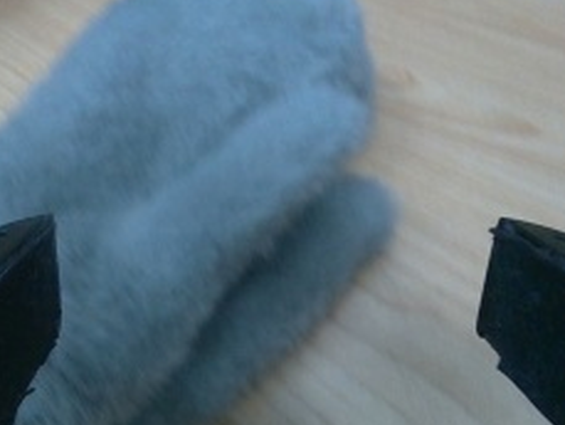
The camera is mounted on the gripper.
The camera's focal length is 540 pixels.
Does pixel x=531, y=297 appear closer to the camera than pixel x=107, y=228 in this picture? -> yes
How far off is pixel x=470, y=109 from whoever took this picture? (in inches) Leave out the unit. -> 8.8
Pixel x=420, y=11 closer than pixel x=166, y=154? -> no
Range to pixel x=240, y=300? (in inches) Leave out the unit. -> 6.1
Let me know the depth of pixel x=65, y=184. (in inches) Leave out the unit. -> 6.0
